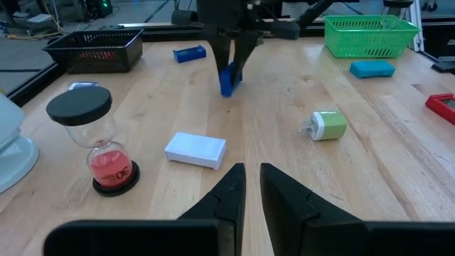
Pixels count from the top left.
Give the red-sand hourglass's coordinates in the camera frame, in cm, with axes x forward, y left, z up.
(17.1, 11.3, 1.6)
